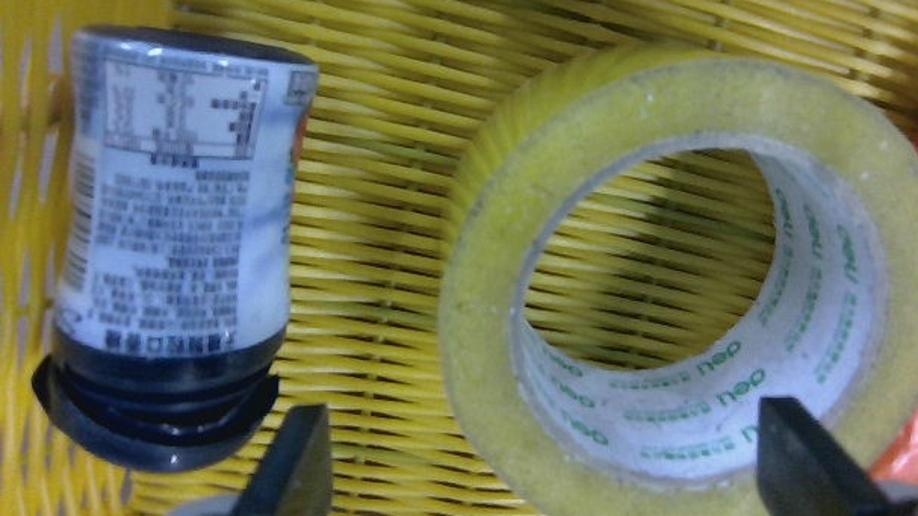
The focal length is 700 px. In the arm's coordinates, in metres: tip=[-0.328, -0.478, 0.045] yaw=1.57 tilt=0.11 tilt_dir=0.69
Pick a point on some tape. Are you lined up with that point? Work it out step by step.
Tape: at (841, 332)
Going straight down, the gripper lands at: (538, 415)
Gap right in the picture ≈ 0.071 m
Gap up in the picture ≈ 0.016 m
Picture right, in the arm's axes = (cos(yaw), sin(yaw)) = (cos(1.57), sin(1.57)) = (0.001, 1.000)
Picture up, in the arm's axes = (-sin(yaw), cos(yaw)) = (-1.000, 0.001)
Move = gap right * picture right + gap up * picture up = 0.071 * (0.001, 1.000) + 0.016 * (-1.000, 0.001) = (-0.016, 0.071) m
Target = tip + move = (-0.328, -0.478) + (-0.016, 0.071) = (-0.344, -0.407) m
Length of the move = sqrt((-0.016)^2 + 0.071^2) = 0.073 m
Lined up (within 0.02 m)? 0.073 >= 0.02, so no
